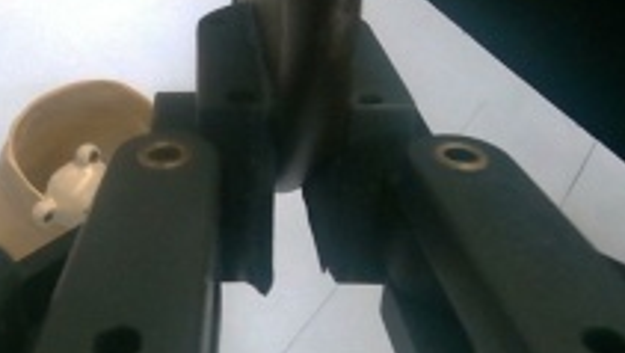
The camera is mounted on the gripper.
Prompt: The spot at pixel (330, 232) is how far from the cup at (28, 155)?
Response: around 22.1 centimeters

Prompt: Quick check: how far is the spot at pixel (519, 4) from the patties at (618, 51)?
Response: This photo doesn't show any patties.

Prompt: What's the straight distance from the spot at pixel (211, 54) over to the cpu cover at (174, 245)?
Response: This photo doesn't show any cpu cover.

